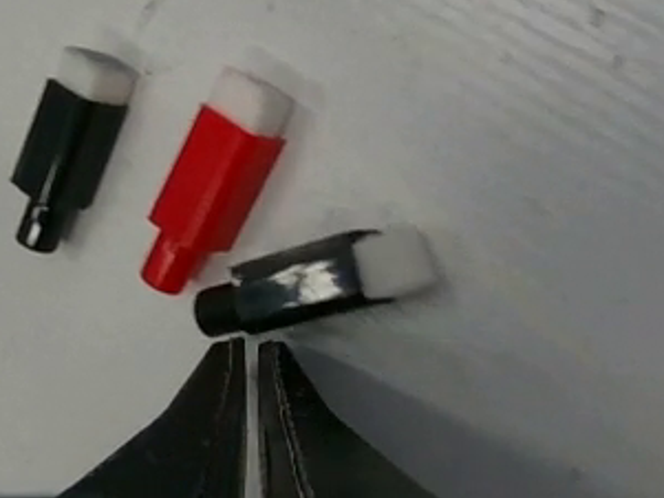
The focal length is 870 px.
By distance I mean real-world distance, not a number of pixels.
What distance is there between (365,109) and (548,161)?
0.103 ft

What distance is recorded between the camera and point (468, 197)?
5.44 inches

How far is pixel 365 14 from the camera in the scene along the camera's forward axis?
0.474ft

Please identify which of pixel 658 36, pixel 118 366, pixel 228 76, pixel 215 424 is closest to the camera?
pixel 215 424

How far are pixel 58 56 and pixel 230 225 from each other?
5.7cm

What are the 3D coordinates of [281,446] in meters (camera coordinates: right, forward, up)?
(-0.006, 0.099, -0.022)

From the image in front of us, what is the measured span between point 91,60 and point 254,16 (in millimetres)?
32

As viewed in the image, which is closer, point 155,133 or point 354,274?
point 354,274

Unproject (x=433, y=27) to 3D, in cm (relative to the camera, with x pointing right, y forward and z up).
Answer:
(1.6, 13.9, 3.6)

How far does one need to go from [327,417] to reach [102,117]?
83mm

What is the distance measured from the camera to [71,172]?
16.1cm

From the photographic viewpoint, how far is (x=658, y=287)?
5.00 inches

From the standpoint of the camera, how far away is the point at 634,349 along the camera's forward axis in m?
0.13

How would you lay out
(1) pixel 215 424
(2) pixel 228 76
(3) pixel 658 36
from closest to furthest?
(1) pixel 215 424
(3) pixel 658 36
(2) pixel 228 76

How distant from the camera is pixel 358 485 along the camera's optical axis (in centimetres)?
8.6

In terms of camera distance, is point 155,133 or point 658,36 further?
point 155,133

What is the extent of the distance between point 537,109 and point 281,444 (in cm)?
6.6

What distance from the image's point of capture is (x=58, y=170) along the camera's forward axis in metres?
0.16

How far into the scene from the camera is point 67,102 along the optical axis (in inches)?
6.21

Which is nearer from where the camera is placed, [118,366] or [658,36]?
[658,36]

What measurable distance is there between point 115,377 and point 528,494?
0.08 meters

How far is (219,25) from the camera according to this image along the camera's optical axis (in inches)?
6.18

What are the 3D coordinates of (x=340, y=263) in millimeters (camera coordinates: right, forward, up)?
(1, 135, -2)
